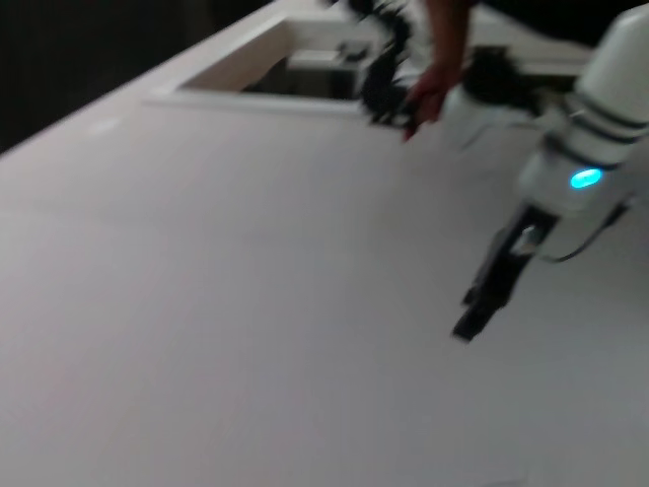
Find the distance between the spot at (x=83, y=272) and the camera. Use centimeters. 66.5cm
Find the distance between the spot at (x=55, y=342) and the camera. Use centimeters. 57.6cm
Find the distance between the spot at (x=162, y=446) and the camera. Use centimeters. 47.0cm
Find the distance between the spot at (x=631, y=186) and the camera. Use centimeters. 74.8cm
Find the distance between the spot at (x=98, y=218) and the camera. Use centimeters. 75.7cm
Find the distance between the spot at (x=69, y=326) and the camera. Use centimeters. 59.5cm
